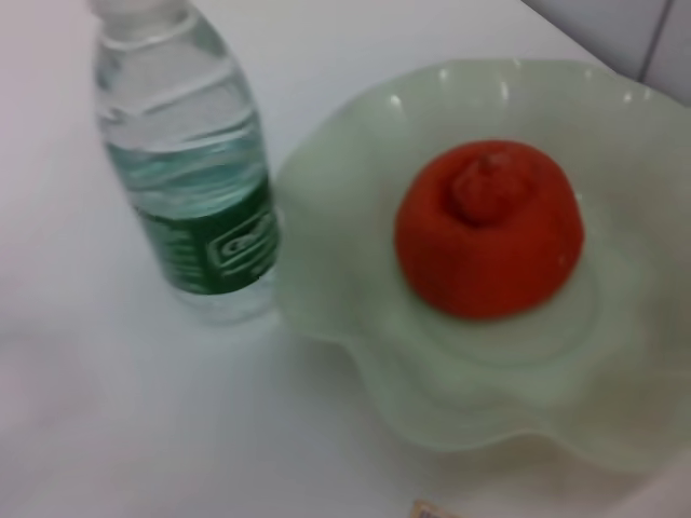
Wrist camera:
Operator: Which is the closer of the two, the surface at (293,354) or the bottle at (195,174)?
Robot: It looks like the bottle at (195,174) is nearer.
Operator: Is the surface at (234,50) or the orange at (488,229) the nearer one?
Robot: The orange at (488,229) is nearer the lens.
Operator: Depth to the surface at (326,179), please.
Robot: That's 31.1cm.
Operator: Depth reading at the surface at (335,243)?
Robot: The surface at (335,243) sits about 29.8cm away.
